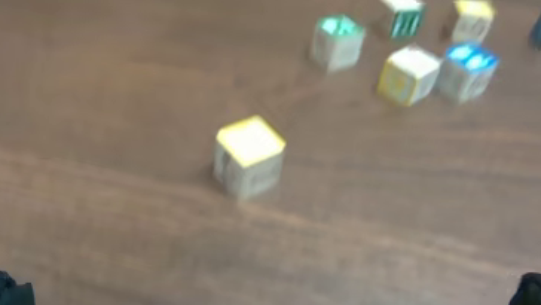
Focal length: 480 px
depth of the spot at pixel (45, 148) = 29.4 centimetres
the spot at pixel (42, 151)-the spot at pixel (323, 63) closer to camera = The spot at pixel (42, 151)
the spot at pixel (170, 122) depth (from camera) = 32.6 centimetres
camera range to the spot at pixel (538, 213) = 30.5 centimetres
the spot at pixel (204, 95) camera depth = 35.1 centimetres
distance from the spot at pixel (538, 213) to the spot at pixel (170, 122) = 24.2 centimetres
